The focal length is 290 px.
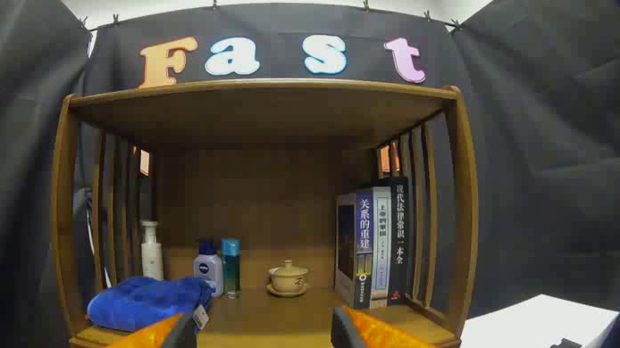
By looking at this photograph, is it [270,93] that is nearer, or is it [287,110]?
[270,93]

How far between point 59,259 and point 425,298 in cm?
56.2

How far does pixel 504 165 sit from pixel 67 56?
91.30 inches

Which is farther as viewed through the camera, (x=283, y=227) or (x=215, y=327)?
(x=283, y=227)

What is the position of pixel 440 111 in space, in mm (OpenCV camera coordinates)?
(216, -120, 436)

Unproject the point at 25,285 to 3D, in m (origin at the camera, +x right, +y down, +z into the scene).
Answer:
(-0.916, 0.403, 0.536)

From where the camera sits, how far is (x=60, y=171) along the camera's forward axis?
0.283 metres

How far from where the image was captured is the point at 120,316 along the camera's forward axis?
29.0 cm

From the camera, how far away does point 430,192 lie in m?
0.466

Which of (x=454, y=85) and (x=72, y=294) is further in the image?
(x=454, y=85)

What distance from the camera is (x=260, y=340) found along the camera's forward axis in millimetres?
353

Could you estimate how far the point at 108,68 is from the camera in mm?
1262

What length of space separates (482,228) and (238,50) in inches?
62.36

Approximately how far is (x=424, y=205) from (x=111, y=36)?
1.940 meters

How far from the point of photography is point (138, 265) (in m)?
0.497

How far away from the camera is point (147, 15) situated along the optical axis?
1.380 metres

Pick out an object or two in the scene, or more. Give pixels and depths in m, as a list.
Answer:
- countertop [274,329]: 0.396 m
- white pump bottle [150,250]: 0.520 m
- saucer [289,293]: 0.561 m

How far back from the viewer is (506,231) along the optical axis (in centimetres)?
122.7
